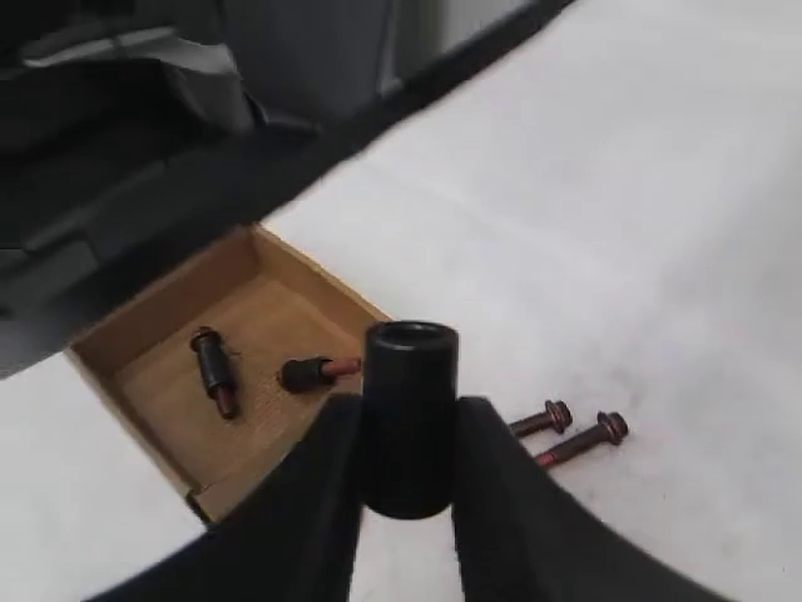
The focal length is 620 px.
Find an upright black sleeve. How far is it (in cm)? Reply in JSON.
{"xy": [410, 369], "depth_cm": 11.0}
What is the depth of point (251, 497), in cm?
8.0
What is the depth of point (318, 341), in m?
0.434
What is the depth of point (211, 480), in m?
0.368
